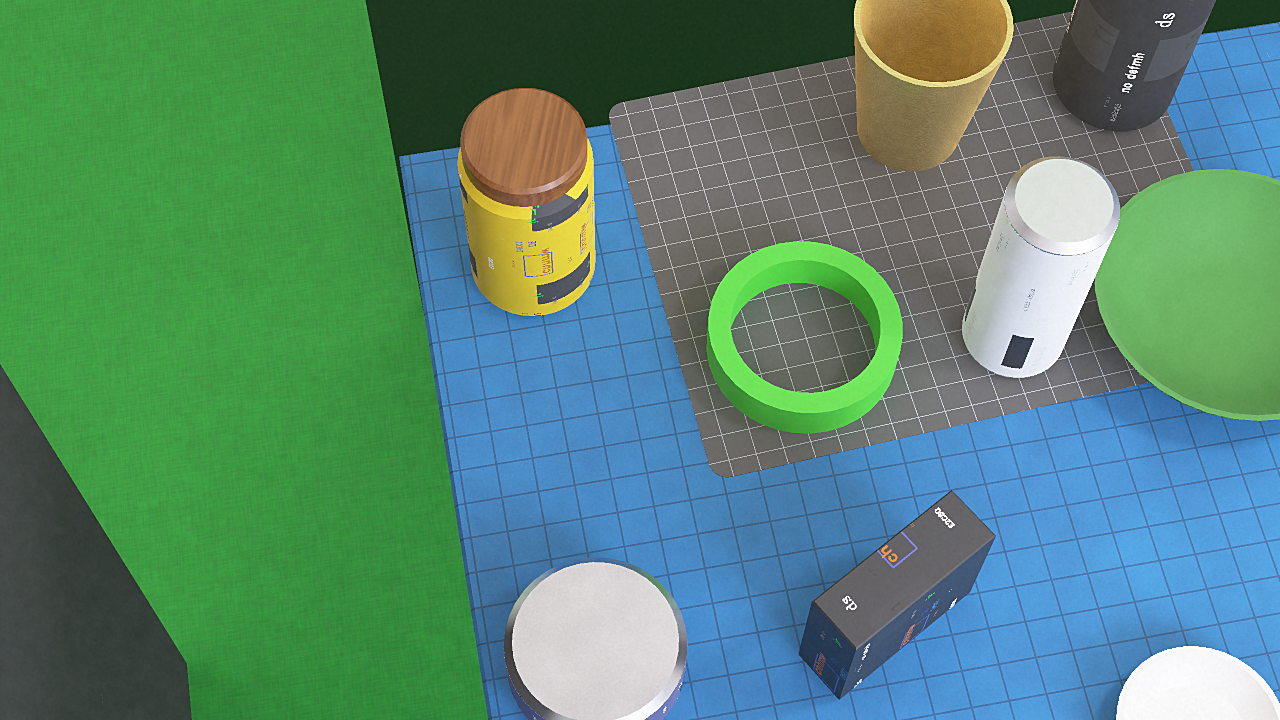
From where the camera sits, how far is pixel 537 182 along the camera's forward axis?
0.913m

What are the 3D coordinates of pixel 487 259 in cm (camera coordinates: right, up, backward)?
(-7.6, 5.0, -97.5)

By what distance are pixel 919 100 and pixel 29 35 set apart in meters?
1.312

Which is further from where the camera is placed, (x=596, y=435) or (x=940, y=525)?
(x=596, y=435)

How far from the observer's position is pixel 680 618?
912 mm

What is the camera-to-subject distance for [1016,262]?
0.911 meters

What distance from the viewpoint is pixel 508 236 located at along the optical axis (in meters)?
0.943

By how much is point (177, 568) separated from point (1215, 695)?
1084 mm

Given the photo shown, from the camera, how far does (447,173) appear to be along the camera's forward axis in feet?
3.474

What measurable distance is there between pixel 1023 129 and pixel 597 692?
404 mm

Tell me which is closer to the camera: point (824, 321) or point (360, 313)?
point (824, 321)

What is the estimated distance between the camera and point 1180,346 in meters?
1.011

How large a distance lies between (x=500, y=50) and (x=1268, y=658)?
31.95 inches

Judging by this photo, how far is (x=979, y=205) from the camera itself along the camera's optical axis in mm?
1053

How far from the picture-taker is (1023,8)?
160.9 centimetres

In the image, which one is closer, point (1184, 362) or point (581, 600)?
point (581, 600)

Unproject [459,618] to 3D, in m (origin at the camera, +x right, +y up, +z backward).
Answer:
(-0.161, -0.230, -1.745)
